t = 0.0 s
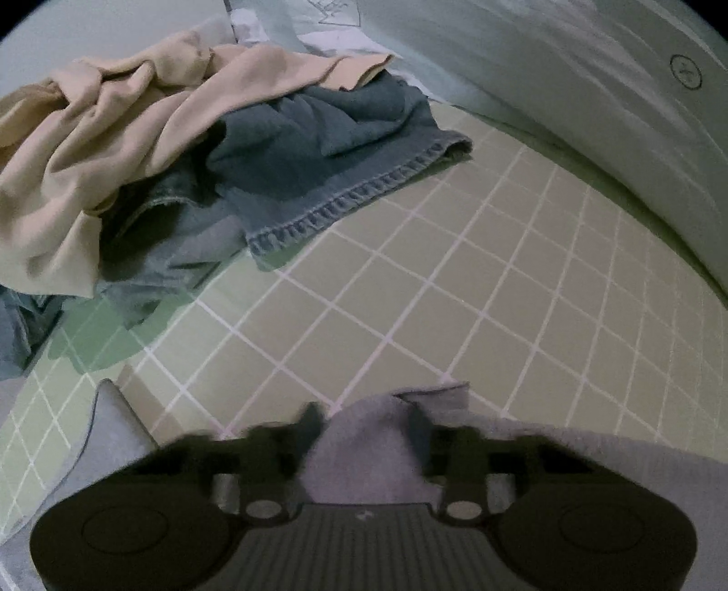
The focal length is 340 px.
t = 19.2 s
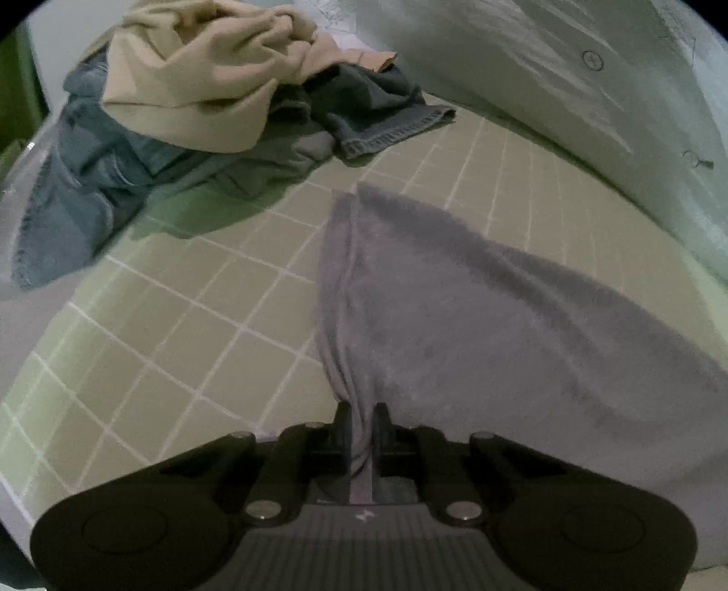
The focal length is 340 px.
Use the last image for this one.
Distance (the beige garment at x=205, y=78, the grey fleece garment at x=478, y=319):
22.0 cm
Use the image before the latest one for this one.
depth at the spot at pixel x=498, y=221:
22.4 cm
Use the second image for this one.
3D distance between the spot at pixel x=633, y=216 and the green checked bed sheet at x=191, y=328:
52.6 cm
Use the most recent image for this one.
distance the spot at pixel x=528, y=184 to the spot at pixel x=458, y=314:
22.6 cm
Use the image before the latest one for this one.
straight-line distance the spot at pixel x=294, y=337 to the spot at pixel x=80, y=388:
16.0 cm
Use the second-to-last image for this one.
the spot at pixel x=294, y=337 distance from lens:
18.5 cm
